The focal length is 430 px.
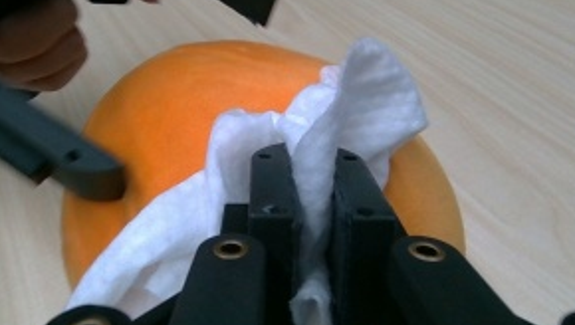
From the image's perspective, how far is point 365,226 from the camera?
7.3cm

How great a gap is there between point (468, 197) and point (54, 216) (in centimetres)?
21.1

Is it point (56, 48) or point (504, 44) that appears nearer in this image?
point (56, 48)

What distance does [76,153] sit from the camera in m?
0.106

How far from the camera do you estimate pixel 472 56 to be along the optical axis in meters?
0.280

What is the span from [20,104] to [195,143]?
0.051m

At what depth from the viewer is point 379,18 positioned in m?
0.315

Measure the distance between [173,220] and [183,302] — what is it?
0.035 m

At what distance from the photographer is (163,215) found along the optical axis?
0.090 meters

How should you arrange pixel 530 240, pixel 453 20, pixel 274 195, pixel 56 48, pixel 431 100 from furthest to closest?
pixel 453 20 → pixel 431 100 → pixel 530 240 → pixel 56 48 → pixel 274 195

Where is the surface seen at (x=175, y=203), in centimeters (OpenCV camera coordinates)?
(-2.4, 0.9, 9.1)

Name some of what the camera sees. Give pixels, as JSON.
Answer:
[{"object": "soft wet wipe", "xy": [359, 104]}]

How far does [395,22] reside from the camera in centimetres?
31.0

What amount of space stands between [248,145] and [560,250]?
0.165 m

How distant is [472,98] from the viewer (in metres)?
0.256

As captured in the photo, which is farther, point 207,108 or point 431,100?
point 431,100

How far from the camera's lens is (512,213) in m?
0.206

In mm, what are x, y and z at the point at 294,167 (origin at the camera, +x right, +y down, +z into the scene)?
(1, 1, 90)
